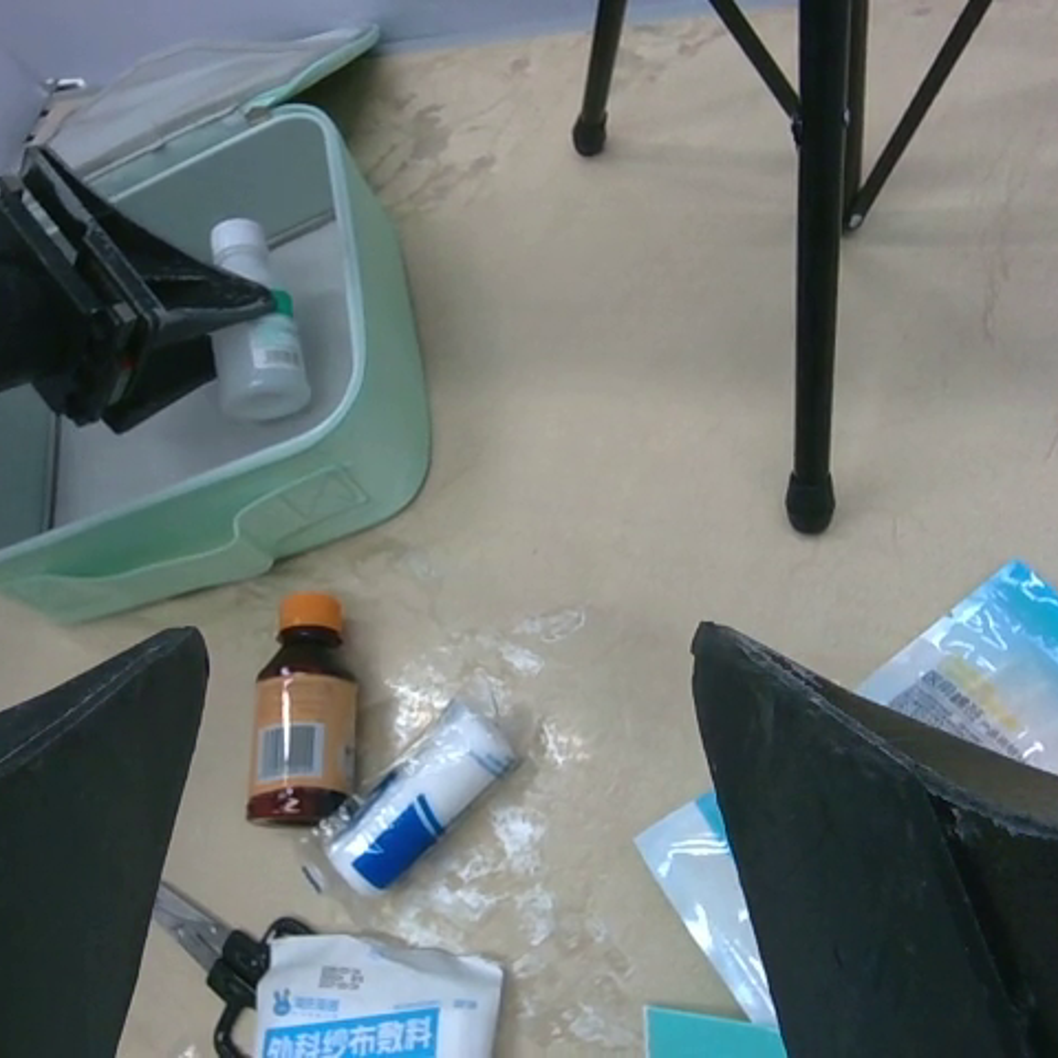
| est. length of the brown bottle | 0.10 metres |
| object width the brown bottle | 0.04 metres |
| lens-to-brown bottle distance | 0.36 metres |
